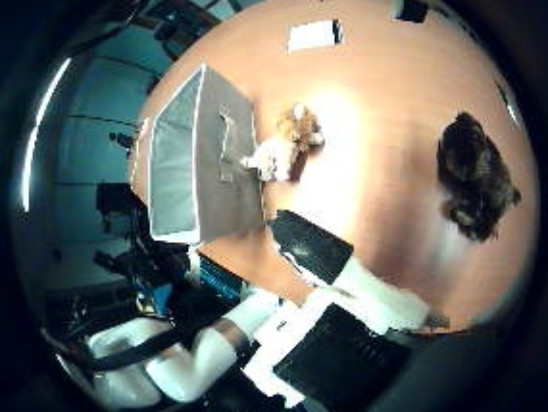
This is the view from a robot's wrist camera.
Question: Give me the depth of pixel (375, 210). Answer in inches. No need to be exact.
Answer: 8 inches

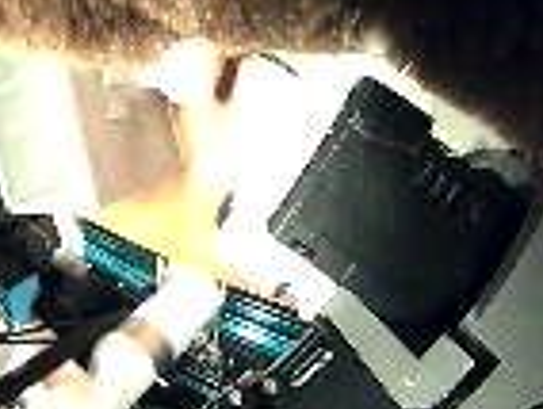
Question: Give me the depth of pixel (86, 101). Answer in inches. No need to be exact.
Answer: 8 inches

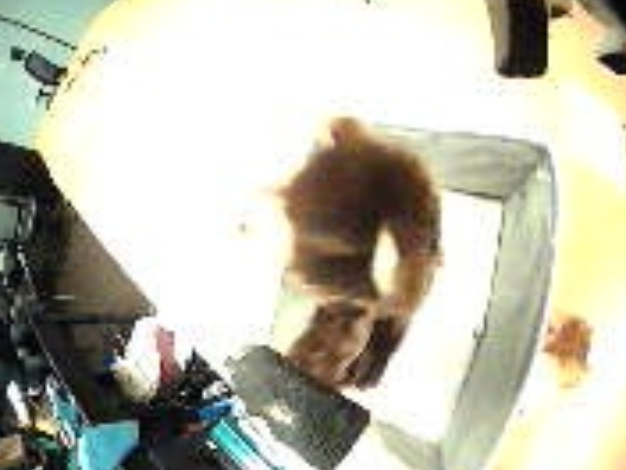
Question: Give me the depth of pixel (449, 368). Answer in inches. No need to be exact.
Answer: 13 inches

